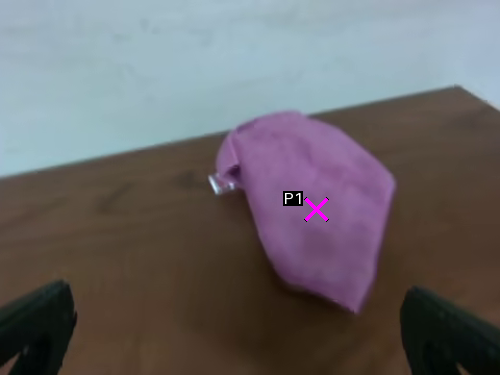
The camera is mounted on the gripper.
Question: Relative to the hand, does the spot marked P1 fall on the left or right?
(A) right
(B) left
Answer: A

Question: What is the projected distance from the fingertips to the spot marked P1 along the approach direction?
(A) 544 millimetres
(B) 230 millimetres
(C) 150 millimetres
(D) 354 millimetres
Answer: B

